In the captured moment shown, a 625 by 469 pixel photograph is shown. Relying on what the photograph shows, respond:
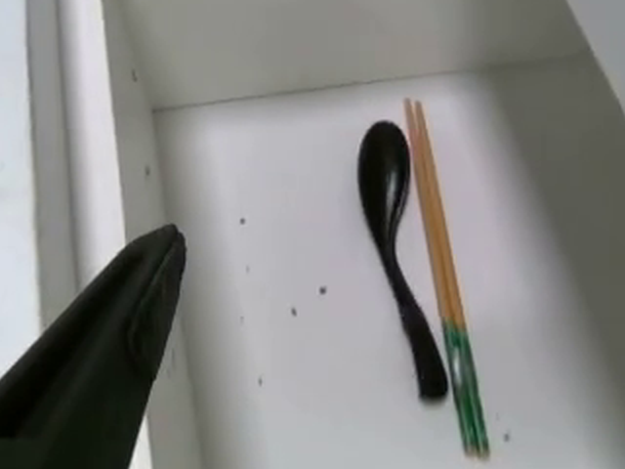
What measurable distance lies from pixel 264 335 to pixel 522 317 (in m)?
0.139

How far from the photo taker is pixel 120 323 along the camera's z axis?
0.098 metres

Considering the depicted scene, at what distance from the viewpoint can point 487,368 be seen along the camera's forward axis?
32.5cm

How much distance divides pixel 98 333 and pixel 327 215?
277mm

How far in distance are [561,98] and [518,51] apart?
0.042m

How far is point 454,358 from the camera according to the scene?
12.83 inches

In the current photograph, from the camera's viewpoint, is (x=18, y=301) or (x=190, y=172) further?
(x=190, y=172)

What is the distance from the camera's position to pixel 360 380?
0.326 meters

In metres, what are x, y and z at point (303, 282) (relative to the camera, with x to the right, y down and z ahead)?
(-0.004, 0.027, 0.353)

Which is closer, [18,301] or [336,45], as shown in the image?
[18,301]

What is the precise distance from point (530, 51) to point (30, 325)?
13.20 inches

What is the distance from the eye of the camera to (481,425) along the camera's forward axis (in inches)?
12.17

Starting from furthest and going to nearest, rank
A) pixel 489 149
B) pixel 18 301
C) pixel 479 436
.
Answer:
1. pixel 489 149
2. pixel 479 436
3. pixel 18 301

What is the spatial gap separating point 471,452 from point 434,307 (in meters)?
0.078

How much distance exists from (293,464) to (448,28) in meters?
0.267

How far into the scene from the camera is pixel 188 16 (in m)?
0.361

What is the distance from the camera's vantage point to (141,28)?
359mm

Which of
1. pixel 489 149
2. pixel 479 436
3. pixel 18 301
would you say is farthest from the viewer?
pixel 489 149

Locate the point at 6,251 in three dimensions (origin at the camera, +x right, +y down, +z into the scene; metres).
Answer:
(-0.089, 0.005, 0.198)

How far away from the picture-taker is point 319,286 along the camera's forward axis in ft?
1.151

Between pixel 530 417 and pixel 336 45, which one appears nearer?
pixel 530 417

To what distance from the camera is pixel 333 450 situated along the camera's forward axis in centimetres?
31.3

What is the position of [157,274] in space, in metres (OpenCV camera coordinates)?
(-0.026, 0.007, 0.112)
